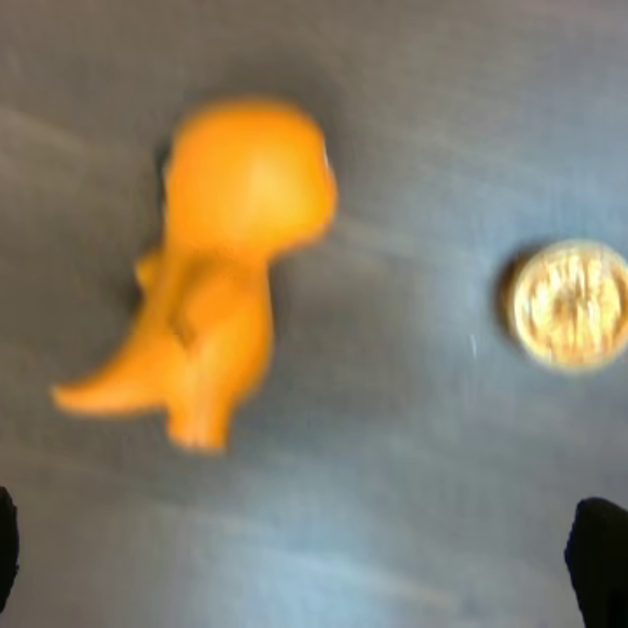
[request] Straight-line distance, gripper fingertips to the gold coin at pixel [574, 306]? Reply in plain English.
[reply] The gap between the jaw tips and the gold coin at pixel [574, 306] is about 18.5 centimeters.
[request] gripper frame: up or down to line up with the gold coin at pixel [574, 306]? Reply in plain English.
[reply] In gripper coordinates, pointing straight at the gold coin at pixel [574, 306] requires the gripper to move down.
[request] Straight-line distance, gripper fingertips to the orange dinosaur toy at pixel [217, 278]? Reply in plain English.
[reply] The gap between the jaw tips and the orange dinosaur toy at pixel [217, 278] is about 14.5 centimeters.
